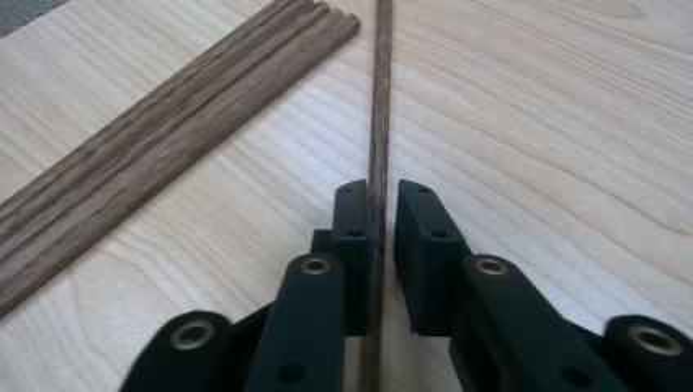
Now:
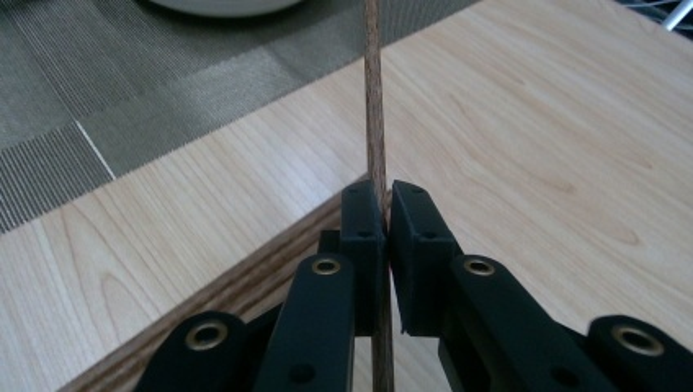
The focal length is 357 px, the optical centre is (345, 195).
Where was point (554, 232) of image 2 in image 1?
[533, 20]
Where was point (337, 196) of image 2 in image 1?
[254, 18]
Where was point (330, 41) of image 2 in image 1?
out of view
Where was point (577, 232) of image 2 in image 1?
[562, 16]
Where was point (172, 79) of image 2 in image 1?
out of view
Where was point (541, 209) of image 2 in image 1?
[514, 0]
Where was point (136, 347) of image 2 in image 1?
[16, 206]
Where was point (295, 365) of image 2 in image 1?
on the gripper
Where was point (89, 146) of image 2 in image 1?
out of view
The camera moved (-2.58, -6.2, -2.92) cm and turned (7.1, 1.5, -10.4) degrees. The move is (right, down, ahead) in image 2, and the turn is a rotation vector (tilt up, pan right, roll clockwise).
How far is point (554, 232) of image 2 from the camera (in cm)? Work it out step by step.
In image 1: (533, 20)
Lens distortion: small
With the camera's turn undone = (533, 20) rotated by (-7.1, -1.5, 10.4) degrees = (536, 107)
Disparity in y = 107 - 232 = -125 px
Pixels from centre = 107 - 195 = -88 px
Depth = (focal length * move down - pixels from centre * move ahead) / disparity = (357 * (-6.2) - (-88) * (-2.92)) / (-125) = (-2213.4 - 256.96) / (-125) = -2470.36 / (-125) = 19.8 cm
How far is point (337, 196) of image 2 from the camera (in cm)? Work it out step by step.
In image 1: (254, 18)
Lens distortion: small
With the camera's turn undone = (254, 18) rotated by (-7.1, -1.5, 10.4) degrees = (277, 56)
Disparity in y = 56 - 196 = -140 px
Pixels from centre = 56 - 195 = -139 px
Depth = (focal length * move down - pixels from centre * move ahead) / disparity = (357 * (-6.2) - (-139) * (-2.92)) / (-140) = (-2213.4 - 405.88) / (-140) = -2619.28 / (-140) = 18.7 cm
